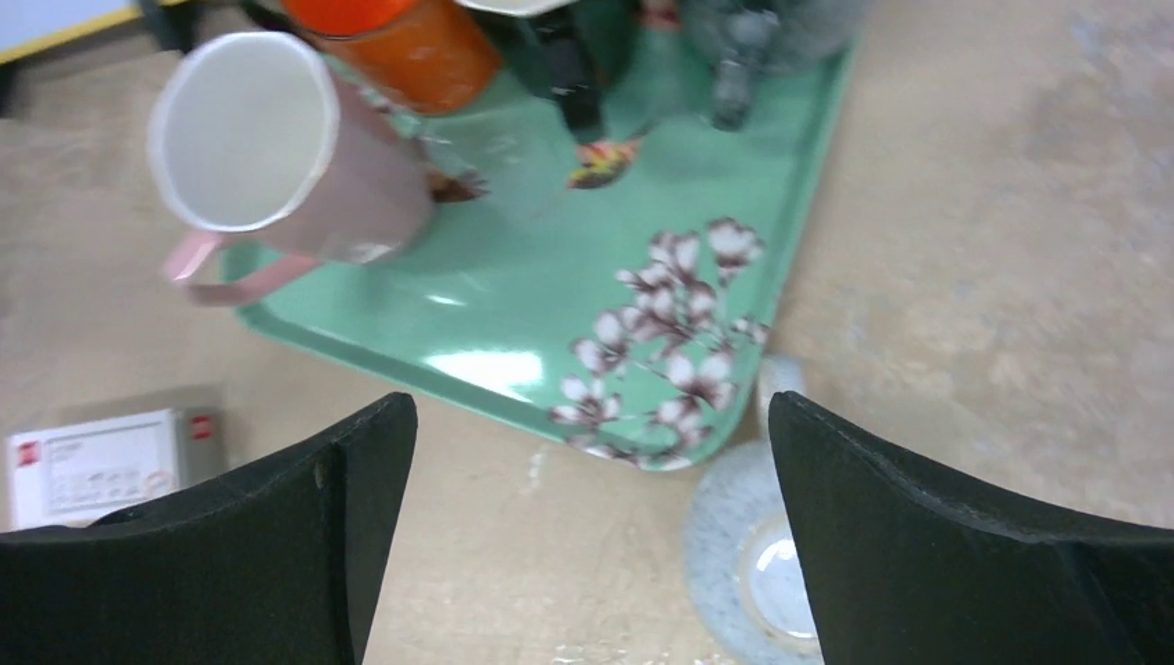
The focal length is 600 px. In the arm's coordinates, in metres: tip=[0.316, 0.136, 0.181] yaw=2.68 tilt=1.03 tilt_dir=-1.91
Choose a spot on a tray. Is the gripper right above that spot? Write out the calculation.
Tray: at (568, 312)
Where the gripper would land: (658, 408)
Offset right in the image: about -0.048 m
Offset up in the image: about 0.051 m
Image right, in the arm's axes = (cos(yaw), sin(yaw)) = (cos(2.68), sin(2.68)) = (-0.895, 0.445)
Image up, in the arm's axes = (-sin(yaw), cos(yaw)) = (-0.445, -0.895)
Move = offset right * image right + offset up * image up = -0.048 * (-0.895, 0.445) + 0.051 * (-0.445, -0.895) = (0.020, -0.067) m
Target = tip + move = (0.316, 0.136) + (0.020, -0.067) = (0.336, 0.069) m
Length of the move = sqrt(0.020^2 + (-0.067)^2) = 0.070 m
Lined up (within 0.02 m)? 0.070 >= 0.02, so no
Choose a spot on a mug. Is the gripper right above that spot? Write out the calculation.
Mug: at (287, 172)
Where the gripper would land: (658, 408)
Offset right in the image: about -0.151 m
Offset up in the image: about 0.100 m
Image right, in the arm's axes = (cos(yaw), sin(yaw)) = (cos(2.68), sin(2.68)) = (-0.895, 0.445)
Image up, in the arm's axes = (-sin(yaw), cos(yaw)) = (-0.445, -0.895)
Move = offset right * image right + offset up * image up = -0.151 * (-0.895, 0.445) + 0.100 * (-0.445, -0.895) = (0.091, -0.157) m
Target = tip + move = (0.316, 0.136) + (0.091, -0.157) = (0.407, -0.021) m
Length of the move = sqrt(0.091^2 + (-0.157)^2) = 0.181 m
Lined up (within 0.02 m)? 0.181 >= 0.02, so no
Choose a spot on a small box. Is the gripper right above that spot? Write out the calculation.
Small box: at (96, 467)
Where the gripper would land: (658, 408)
Offset right in the image: about -0.309 m
Offset up in the image: about -0.034 m
Image right, in the arm's axes = (cos(yaw), sin(yaw)) = (cos(2.68), sin(2.68)) = (-0.895, 0.445)
Image up, in the arm's axes = (-sin(yaw), cos(yaw)) = (-0.445, -0.895)
Move = offset right * image right + offset up * image up = -0.309 * (-0.895, 0.445) + (-0.034) * (-0.445, -0.895) = (0.292, -0.107) m
Target = tip + move = (0.316, 0.136) + (0.292, -0.107) = (0.608, 0.029) m
Length of the move = sqrt(0.292^2 + (-0.107)^2) = 0.311 m
Lined up (within 0.02 m)? 0.311 >= 0.02, so no
